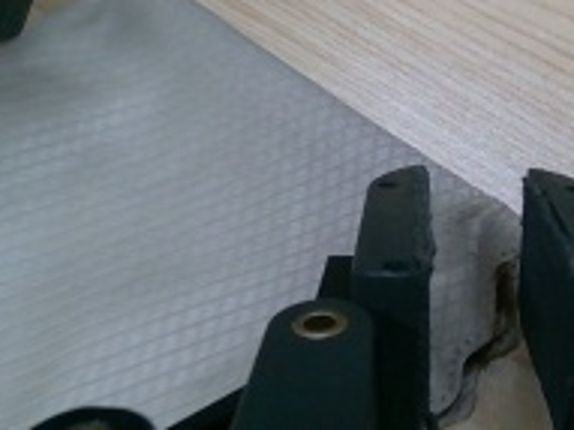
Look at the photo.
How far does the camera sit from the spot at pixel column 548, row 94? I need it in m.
Roughly 0.13 m from the viewpoint.
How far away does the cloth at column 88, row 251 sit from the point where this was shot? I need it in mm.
It's about 123 mm away.
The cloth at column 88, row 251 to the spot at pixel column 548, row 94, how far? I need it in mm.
Somewhere around 93 mm.
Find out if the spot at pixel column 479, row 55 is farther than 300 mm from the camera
Nope.
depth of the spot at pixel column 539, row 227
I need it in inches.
That's 3 in.
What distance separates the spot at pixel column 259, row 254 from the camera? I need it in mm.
Looks like 111 mm.
